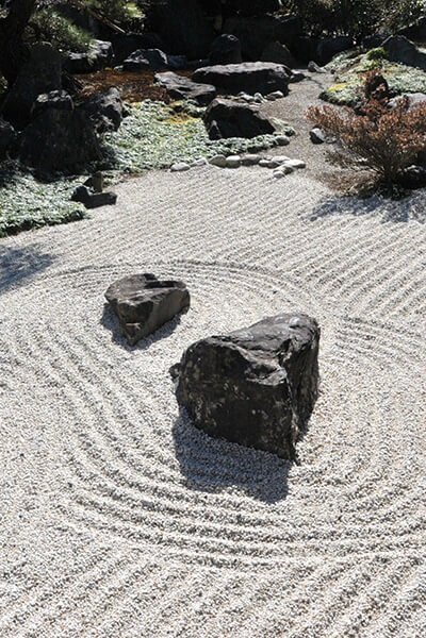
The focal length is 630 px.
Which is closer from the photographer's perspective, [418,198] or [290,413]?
[290,413]

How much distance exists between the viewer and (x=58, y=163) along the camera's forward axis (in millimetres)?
11289

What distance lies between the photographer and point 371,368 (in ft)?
19.0

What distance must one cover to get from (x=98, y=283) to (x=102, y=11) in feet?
34.0

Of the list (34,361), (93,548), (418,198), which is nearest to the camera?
(93,548)

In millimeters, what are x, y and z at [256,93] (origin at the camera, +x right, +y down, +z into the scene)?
(1100, -5773, 16156)

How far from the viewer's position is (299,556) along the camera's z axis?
3.95 metres

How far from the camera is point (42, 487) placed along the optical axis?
14.9 feet

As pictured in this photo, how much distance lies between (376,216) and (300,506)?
5.93 metres

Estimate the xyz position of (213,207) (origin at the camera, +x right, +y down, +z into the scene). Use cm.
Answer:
(1, -174, 988)

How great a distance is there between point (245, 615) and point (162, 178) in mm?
8848

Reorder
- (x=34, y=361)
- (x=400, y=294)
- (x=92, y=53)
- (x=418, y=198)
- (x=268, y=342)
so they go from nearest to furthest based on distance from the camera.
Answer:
(x=268, y=342)
(x=34, y=361)
(x=400, y=294)
(x=418, y=198)
(x=92, y=53)

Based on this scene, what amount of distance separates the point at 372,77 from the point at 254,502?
40.6ft

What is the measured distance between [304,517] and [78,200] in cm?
741

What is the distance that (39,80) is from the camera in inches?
513

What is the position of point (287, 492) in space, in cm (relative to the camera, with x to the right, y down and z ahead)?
(52, 122, 442)

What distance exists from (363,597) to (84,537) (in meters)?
1.78

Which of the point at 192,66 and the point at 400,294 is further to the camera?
the point at 192,66

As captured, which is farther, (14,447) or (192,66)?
(192,66)

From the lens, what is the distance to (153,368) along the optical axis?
19.1ft

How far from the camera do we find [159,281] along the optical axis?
6770 millimetres

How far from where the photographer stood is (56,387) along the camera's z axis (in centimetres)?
561

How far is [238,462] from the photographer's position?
4676 millimetres
